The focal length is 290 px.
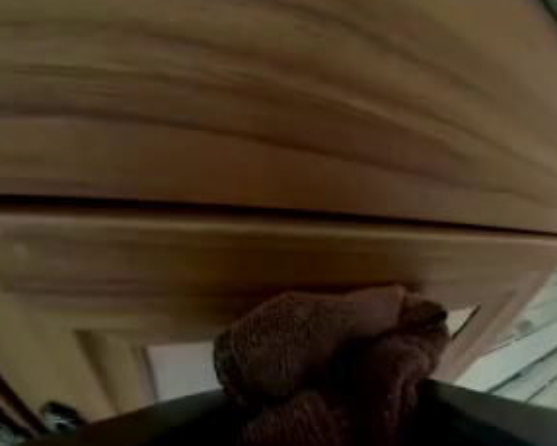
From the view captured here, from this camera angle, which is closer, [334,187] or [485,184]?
[334,187]

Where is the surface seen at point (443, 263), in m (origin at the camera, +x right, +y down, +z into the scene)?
(0.065, 0.016, 0.105)

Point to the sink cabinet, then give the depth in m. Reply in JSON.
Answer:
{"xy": [189, 90], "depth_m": 0.054}

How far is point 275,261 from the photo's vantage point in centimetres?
8.1

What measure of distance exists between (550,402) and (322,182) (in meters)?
1.111

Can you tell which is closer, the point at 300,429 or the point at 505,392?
the point at 300,429

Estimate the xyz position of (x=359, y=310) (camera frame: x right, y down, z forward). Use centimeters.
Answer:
(2.4, 2.7, 8.5)

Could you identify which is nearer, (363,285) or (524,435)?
(524,435)

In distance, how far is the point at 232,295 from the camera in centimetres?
8.4

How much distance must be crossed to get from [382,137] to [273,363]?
0.067m

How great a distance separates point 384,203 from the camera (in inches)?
3.22

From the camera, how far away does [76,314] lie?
73mm

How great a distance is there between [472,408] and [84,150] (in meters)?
0.106

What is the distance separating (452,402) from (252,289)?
6.4 centimetres

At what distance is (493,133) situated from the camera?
86mm

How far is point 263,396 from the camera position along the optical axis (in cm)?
7.5

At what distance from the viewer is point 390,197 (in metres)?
0.081

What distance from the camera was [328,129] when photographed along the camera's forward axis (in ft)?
0.215

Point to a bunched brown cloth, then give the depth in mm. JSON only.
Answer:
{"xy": [326, 372], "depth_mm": 77}
